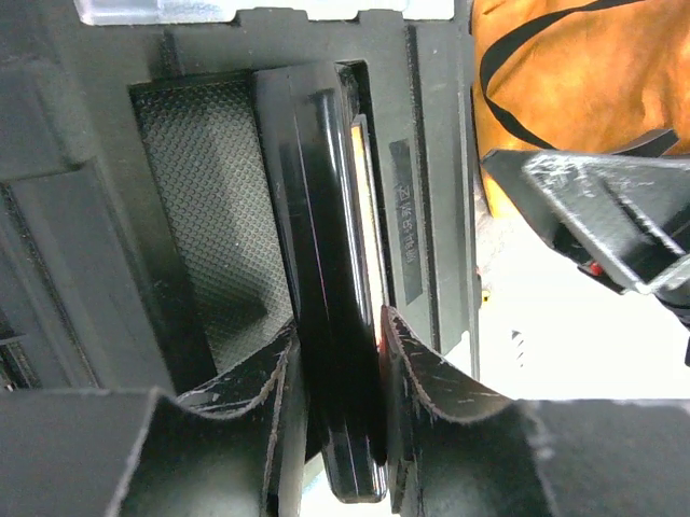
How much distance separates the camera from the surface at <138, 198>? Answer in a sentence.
In camera coordinates, the surface at <138, 198> has a depth of 9.8 centimetres.

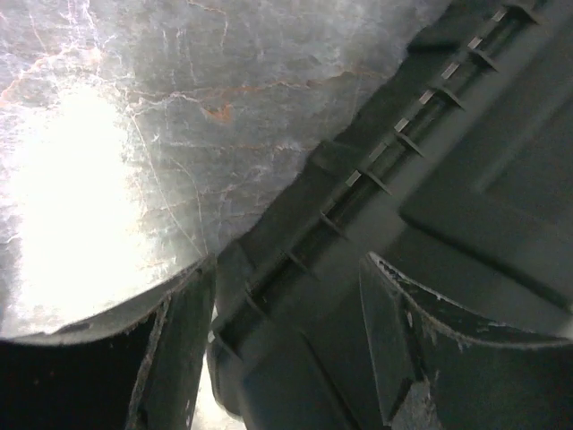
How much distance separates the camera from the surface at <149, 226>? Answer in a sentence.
In camera coordinates, the surface at <149, 226> has a depth of 25.5 centimetres.

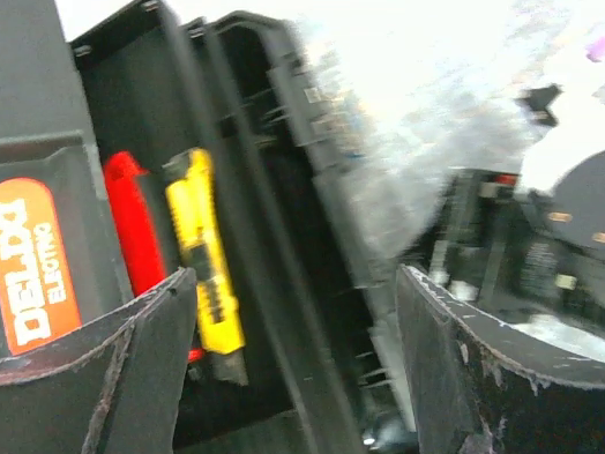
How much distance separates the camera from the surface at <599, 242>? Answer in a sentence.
In camera coordinates, the surface at <599, 242> has a depth of 17.3 centimetres.

